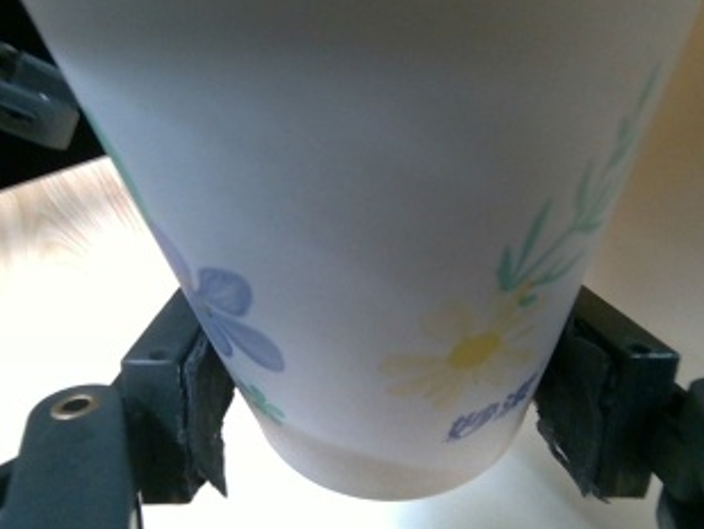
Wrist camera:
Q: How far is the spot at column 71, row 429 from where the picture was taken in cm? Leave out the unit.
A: 5.9
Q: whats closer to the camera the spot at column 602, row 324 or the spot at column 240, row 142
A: spot at column 240, row 142
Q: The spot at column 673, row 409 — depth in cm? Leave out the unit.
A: 7.1
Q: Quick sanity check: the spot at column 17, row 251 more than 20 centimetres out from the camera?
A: Yes
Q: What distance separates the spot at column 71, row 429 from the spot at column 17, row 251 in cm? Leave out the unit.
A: 30.4
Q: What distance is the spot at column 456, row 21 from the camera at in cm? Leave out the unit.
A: 3.2
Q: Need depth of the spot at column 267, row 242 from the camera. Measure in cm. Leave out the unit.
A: 4.6
